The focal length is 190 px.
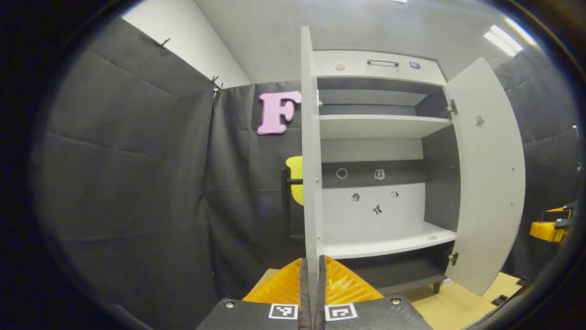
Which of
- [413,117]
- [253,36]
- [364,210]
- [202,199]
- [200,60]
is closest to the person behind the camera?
[413,117]

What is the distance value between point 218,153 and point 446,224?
133.7 cm

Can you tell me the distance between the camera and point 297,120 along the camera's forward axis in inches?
43.80

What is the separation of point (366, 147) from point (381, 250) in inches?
21.41

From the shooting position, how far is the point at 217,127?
45.46 inches

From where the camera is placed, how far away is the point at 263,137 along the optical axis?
44.44 inches

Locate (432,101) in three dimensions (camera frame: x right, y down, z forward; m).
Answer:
(0.613, -0.331, 0.591)

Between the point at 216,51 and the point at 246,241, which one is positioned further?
the point at 216,51

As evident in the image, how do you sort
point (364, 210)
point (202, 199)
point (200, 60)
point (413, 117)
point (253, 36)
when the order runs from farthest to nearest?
point (253, 36), point (200, 60), point (202, 199), point (364, 210), point (413, 117)

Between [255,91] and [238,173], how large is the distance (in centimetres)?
66.8

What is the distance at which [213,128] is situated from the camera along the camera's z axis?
115.7 centimetres

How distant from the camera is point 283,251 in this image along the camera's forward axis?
1.066 m

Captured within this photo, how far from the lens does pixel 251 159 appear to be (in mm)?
1119

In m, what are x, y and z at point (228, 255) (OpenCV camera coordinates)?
(-0.466, 0.708, 1.065)

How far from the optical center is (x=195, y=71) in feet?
3.203

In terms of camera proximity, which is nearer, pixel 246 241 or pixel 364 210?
pixel 364 210

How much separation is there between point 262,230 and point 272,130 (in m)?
0.723

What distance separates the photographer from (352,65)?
54.5cm

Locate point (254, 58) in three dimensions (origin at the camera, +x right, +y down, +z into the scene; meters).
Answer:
(-0.618, -1.785, 2.220)

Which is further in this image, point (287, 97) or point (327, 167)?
point (287, 97)

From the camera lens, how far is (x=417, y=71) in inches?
19.44

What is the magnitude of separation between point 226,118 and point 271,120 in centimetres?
32.3

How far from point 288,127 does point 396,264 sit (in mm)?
1102
